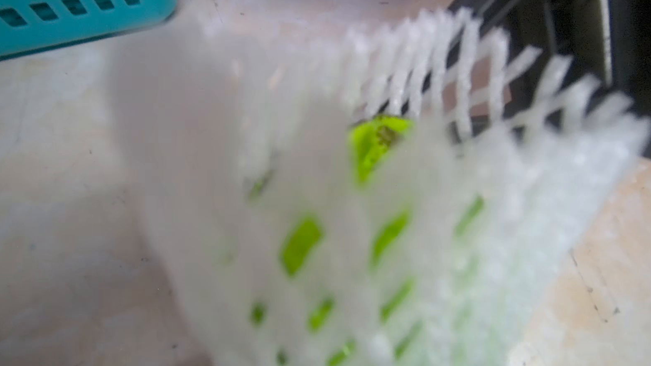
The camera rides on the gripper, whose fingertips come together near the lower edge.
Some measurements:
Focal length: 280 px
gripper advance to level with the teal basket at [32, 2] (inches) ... 3
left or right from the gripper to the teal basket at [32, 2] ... left
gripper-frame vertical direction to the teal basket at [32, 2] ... up
